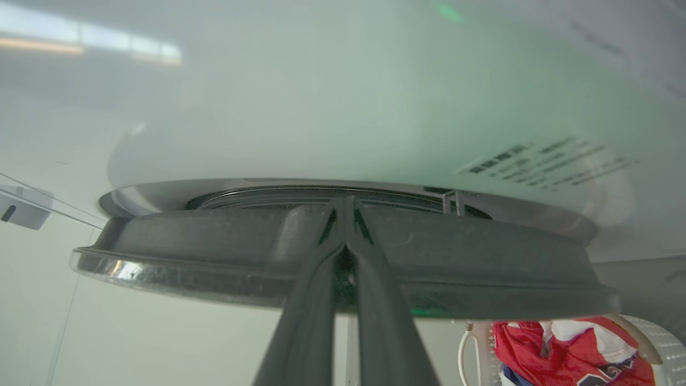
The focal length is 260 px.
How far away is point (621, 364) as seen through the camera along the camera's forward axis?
369 millimetres

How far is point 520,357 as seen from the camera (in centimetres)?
44.4

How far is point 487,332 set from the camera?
52.3 cm

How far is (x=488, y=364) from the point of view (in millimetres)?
511
